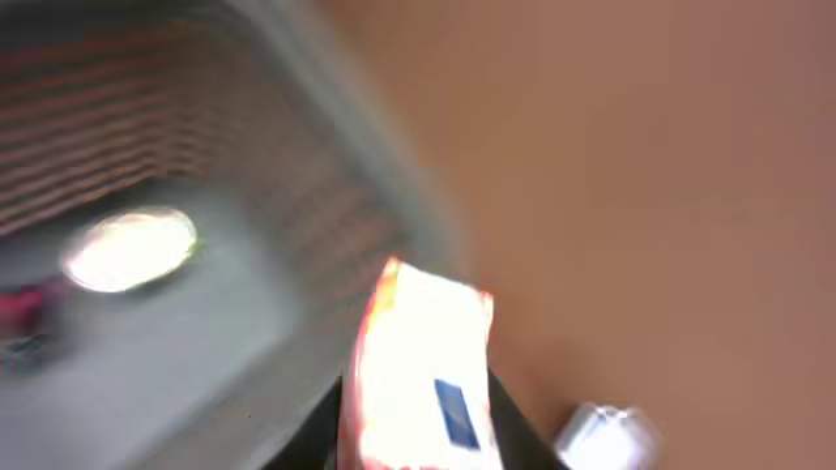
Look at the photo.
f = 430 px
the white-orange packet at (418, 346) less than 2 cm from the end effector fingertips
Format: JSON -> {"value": false}
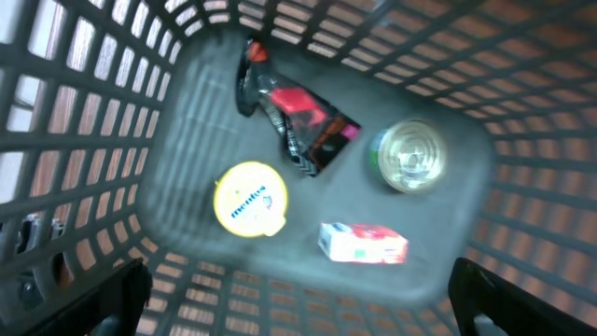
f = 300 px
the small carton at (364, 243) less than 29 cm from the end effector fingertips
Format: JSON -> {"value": true}
